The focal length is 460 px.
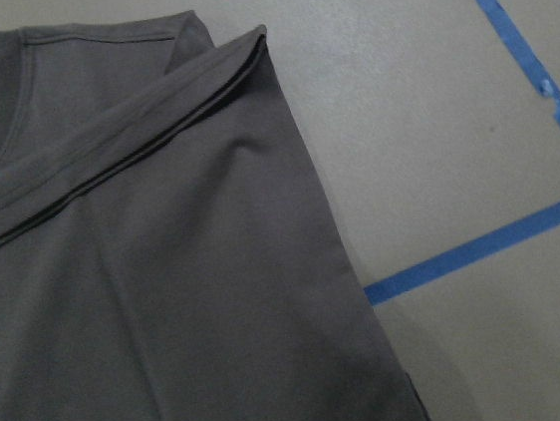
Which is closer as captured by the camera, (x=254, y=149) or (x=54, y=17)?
(x=254, y=149)

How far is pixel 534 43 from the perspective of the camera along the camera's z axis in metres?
0.25

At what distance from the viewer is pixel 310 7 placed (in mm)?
278

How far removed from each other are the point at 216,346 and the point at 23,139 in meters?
0.19

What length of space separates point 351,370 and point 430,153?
0.12 metres

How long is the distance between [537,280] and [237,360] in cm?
15.0

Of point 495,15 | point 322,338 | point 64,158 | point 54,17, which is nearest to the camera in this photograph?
point 322,338

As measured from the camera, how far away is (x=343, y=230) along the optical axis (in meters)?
0.24

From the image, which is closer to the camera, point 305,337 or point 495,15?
point 305,337

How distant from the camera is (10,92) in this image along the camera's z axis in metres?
0.31

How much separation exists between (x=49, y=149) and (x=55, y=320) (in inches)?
4.19

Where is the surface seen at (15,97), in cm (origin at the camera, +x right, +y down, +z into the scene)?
(-17.6, -7.5, 30.4)

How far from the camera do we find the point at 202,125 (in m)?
0.27

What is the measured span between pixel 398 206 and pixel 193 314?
0.397 feet

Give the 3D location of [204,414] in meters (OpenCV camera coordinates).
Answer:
(-0.037, 0.101, 0.231)

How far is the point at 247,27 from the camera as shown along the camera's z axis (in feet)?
0.93

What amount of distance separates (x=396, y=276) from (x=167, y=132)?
15.4 cm

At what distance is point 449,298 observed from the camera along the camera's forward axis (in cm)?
22.5

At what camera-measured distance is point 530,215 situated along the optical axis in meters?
0.23

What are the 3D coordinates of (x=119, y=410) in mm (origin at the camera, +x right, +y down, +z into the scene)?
(-84, 104, 241)

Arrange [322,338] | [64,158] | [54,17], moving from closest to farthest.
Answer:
1. [322,338]
2. [64,158]
3. [54,17]

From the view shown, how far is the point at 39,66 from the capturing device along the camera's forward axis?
307 mm

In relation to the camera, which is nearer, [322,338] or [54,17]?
[322,338]
